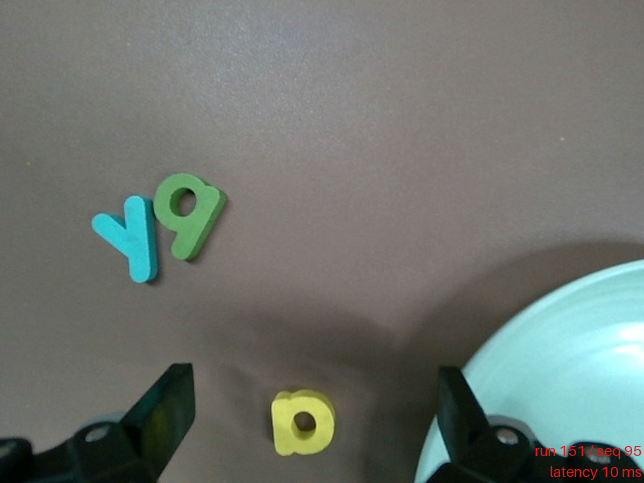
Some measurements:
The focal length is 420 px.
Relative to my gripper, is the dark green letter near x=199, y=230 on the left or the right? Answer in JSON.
{"answer": "left"}

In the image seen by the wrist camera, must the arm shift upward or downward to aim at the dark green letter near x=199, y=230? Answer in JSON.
{"answer": "up"}

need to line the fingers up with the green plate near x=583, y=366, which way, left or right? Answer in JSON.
{"answer": "right"}

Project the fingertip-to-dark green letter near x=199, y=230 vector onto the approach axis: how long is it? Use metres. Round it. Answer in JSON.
{"answer_m": 0.01}

